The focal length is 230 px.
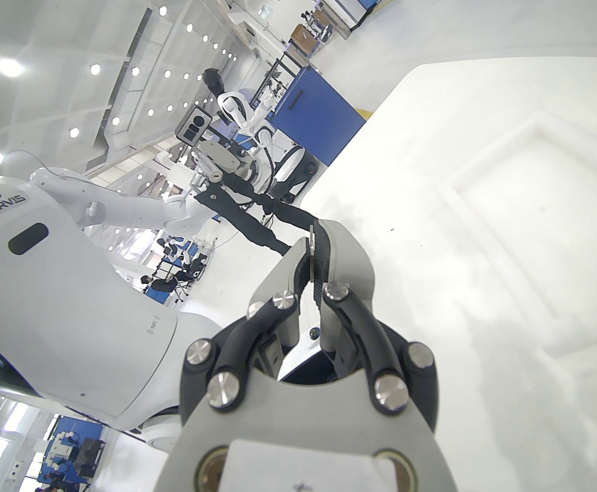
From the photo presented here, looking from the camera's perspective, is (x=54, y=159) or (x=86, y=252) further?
(x=54, y=159)

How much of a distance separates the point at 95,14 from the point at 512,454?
18.319 ft

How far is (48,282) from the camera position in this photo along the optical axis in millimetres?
312

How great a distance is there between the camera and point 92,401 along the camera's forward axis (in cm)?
33.5

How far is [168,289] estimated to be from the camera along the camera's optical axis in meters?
5.054

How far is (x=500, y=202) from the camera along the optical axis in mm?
284

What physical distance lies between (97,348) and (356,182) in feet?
2.117

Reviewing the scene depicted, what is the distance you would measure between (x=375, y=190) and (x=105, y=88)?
5.960m

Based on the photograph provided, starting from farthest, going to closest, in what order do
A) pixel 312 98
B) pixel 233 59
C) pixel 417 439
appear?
pixel 233 59, pixel 312 98, pixel 417 439

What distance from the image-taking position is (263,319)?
0.081m

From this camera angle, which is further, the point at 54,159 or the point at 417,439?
the point at 54,159

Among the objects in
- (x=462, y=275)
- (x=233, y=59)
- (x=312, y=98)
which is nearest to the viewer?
(x=462, y=275)

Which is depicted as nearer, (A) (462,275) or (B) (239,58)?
(A) (462,275)

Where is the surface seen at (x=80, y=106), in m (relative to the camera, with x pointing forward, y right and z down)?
(3.659, -3.983, -2.535)

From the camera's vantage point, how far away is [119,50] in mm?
3667

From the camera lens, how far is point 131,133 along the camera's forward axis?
17.262ft

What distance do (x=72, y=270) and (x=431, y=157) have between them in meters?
0.664

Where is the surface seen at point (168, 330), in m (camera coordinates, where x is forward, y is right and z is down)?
(0.434, -0.251, 0.162)

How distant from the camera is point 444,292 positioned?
30.0cm

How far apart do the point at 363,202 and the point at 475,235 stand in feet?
0.951

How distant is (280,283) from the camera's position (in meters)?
0.098

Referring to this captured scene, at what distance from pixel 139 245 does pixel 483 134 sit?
20.561ft

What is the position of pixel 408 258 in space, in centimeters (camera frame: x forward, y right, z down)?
(37.1, 17.7, 1.9)
